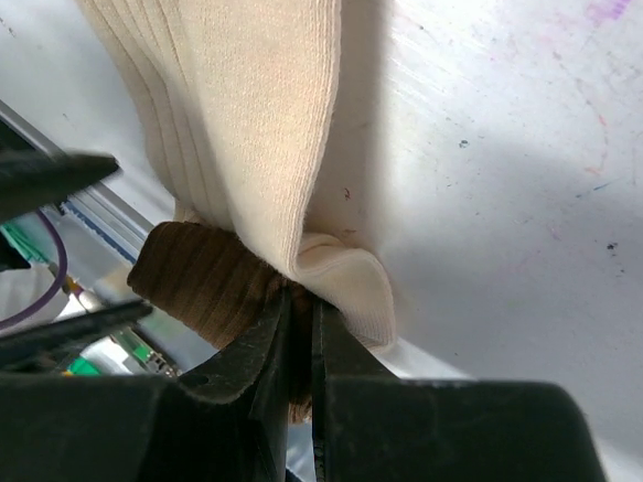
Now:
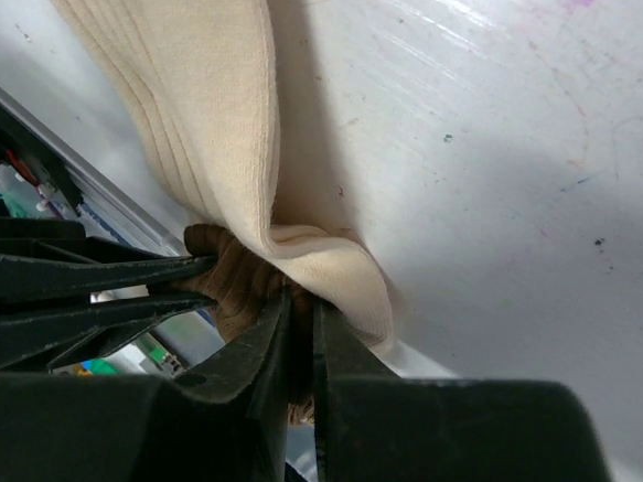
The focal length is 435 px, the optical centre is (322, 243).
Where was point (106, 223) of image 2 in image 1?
[91, 221]
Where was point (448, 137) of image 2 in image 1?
[463, 142]
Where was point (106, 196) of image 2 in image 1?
[92, 195]
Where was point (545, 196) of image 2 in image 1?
[560, 202]
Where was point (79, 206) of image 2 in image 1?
[63, 205]
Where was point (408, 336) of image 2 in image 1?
[410, 336]
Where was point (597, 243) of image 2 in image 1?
[609, 247]
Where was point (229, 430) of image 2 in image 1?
on the gripper
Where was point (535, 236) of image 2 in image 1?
[547, 240]
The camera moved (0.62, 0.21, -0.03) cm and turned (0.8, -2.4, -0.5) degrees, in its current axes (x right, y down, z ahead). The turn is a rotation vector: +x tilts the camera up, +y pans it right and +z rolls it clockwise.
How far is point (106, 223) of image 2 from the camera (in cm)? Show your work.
Same point in image 1: (91, 221)
Lens distortion: small
Corrected for the turn = (91, 221) rotated by (-0.8, 2.4, 0.5) degrees = (114, 226)
Parallax in x = 114 - 106 = 8 px, too small to triangulate
Depth by eye ≈ 32.0 cm
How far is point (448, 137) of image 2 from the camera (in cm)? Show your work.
Same point in image 1: (463, 142)
Lens distortion: small
Corrected for the turn = (463, 142) rotated by (-0.8, 2.4, 0.5) degrees = (484, 148)
Parallax in x = 484 - 448 = 36 px
Pixels from centre = 484 - 322 = 162 px
Depth = (focal length · move right - pixels from centre · move ahead) / parallax = (435 · 0.62 - 162 · (-0.03)) / 36 = (269.7 - (-4.86)) / 36 = 274.56 / 36 = 7.6 cm
